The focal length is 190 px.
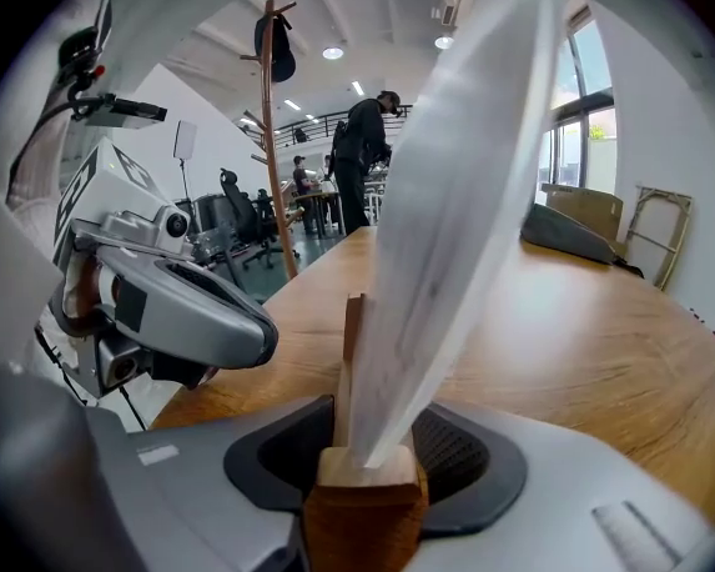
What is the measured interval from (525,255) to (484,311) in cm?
33.8

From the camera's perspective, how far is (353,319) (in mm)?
122

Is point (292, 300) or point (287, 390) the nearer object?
point (287, 390)

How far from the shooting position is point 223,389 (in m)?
0.124

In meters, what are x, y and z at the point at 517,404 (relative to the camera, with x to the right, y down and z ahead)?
(0.102, 0.074, 0.083)

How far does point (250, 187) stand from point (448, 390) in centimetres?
471.5

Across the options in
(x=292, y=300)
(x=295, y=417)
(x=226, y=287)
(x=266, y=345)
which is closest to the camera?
(x=295, y=417)

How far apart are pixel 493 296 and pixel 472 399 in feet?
0.522

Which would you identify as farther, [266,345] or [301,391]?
[301,391]

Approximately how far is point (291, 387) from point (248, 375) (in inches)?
1.74

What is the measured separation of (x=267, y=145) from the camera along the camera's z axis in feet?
1.656

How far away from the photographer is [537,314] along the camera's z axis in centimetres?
16.1

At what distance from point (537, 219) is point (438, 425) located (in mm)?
707

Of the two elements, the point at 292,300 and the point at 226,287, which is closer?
the point at 226,287

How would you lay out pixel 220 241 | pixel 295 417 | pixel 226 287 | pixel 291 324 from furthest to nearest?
1. pixel 220 241
2. pixel 291 324
3. pixel 226 287
4. pixel 295 417

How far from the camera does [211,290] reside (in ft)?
0.384

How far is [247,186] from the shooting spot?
3.507 metres

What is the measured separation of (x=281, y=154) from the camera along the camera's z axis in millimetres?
4883

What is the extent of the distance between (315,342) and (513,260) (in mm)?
417

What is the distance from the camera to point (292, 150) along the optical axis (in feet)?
15.834

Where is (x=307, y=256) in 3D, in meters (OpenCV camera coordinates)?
(-0.679, -0.402, 2.550)

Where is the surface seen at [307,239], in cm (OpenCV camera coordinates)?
(-96.0, -90.2, 357.9)

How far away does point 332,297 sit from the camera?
0.801ft
